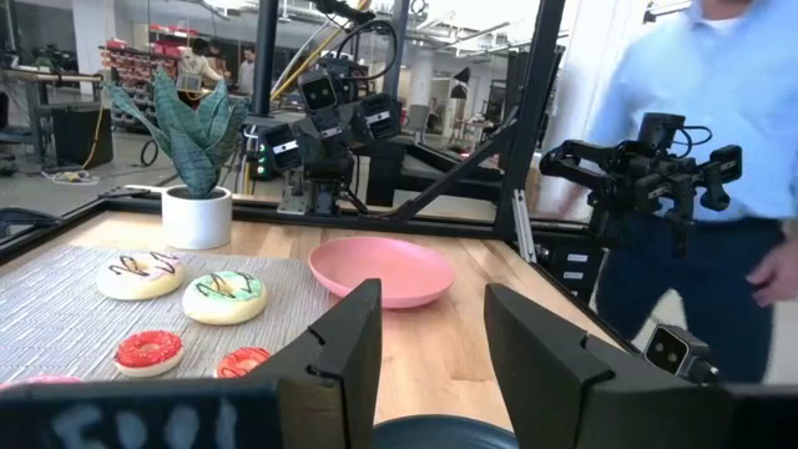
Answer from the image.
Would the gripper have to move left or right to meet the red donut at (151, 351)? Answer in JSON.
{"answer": "left"}
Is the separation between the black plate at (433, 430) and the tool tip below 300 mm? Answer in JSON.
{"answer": true}
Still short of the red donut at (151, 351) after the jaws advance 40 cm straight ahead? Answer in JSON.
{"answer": false}
